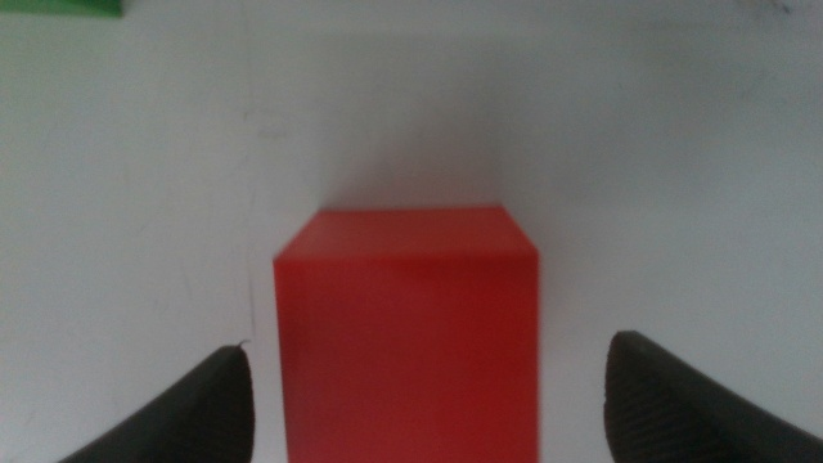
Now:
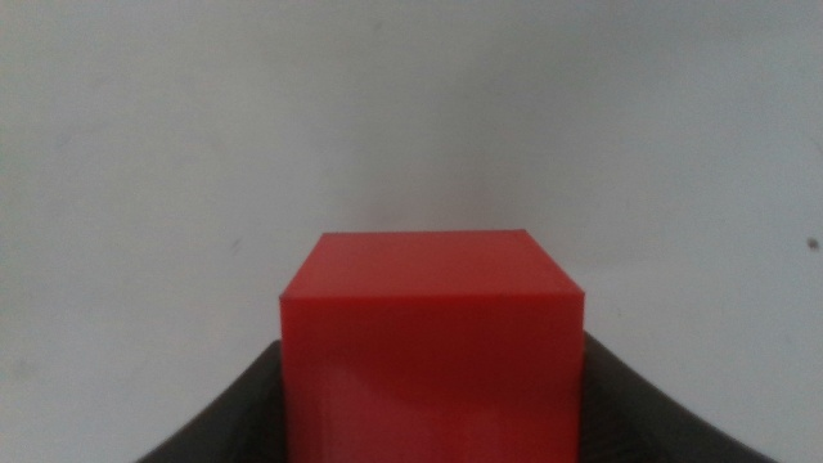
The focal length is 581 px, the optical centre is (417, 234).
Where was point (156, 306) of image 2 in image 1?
out of view
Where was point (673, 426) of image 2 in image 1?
on the gripper
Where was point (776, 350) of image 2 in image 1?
out of view
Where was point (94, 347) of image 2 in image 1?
out of view
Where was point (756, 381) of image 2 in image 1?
out of view
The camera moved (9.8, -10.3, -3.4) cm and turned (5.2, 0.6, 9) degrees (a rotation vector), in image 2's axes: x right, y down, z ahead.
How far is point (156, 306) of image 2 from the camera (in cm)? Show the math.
Same point in image 1: out of view, so can't triangulate
Estimated depth ≈ 17.4 cm
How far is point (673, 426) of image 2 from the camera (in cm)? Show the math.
Same point in image 1: it moves with the camera, so can't triangulate
Estimated depth ≈ 8.0 cm
